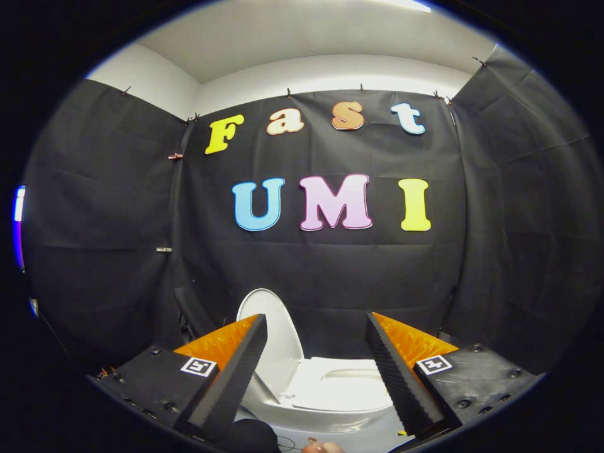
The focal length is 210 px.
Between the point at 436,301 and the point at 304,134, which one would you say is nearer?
the point at 436,301

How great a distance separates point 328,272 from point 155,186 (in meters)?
1.20

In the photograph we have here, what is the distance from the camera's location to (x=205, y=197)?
115.0 centimetres

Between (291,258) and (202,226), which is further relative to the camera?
(202,226)

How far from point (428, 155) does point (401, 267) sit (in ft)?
2.41

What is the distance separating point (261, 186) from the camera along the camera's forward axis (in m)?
1.08

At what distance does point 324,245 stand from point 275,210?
1.046 ft

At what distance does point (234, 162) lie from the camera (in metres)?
1.15

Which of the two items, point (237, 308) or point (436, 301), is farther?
point (237, 308)

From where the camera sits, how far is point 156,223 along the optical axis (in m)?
1.04

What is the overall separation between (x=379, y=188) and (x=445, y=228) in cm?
41.8

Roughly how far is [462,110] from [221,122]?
1690 millimetres

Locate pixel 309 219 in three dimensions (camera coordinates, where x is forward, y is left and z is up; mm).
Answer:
(996, -34, 37)

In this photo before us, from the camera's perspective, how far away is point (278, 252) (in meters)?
1.01

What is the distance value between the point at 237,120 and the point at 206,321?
5.040 ft

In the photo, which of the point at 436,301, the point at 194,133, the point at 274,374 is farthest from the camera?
the point at 194,133

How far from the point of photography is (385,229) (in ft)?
3.01

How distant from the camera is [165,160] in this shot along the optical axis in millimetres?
1135

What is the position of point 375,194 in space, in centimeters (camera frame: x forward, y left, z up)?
(95.4, -35.5, 18.5)

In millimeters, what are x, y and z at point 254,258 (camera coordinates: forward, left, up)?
(1041, 249, -187)

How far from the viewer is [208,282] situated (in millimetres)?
1093

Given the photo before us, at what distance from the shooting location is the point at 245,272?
3.435 feet

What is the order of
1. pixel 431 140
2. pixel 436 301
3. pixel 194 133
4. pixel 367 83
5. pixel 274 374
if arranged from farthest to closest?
pixel 194 133 > pixel 367 83 > pixel 431 140 > pixel 436 301 > pixel 274 374
